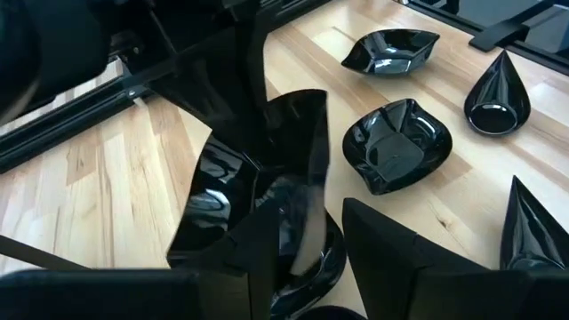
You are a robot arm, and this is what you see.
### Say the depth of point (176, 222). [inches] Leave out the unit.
11.7

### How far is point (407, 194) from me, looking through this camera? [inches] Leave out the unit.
9.8

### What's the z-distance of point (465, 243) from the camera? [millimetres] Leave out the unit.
215

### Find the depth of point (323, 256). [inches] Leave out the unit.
8.4

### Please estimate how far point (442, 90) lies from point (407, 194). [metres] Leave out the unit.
0.136

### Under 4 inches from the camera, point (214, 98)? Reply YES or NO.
NO

